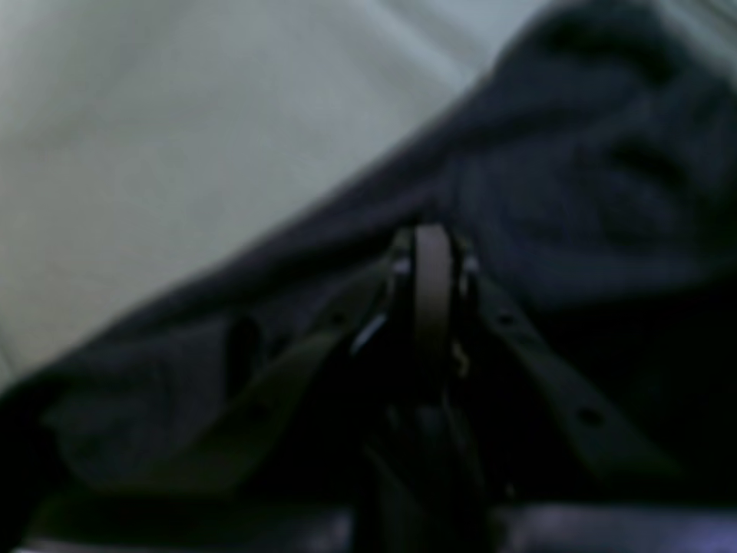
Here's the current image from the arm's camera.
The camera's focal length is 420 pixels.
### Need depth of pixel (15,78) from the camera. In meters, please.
0.241 m

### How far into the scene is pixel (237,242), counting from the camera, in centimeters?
19.6 cm

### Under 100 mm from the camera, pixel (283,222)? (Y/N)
N

